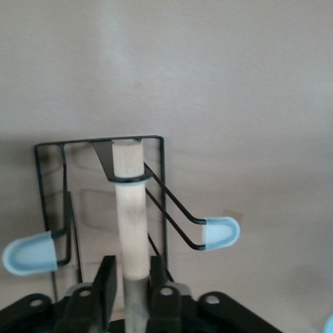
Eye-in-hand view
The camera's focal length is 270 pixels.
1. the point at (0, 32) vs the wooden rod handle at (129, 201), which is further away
The point at (0, 32), by depth.
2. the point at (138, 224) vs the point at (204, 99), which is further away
The point at (204, 99), by depth.
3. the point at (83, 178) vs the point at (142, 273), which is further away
The point at (83, 178), by depth.
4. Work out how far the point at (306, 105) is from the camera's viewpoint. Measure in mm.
346 millimetres from the camera.
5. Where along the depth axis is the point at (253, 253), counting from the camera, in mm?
I'd estimate 368 millimetres.
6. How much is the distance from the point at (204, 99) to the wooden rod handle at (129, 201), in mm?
I'd say 212 millimetres.
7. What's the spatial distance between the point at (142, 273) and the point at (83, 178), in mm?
~173 millimetres
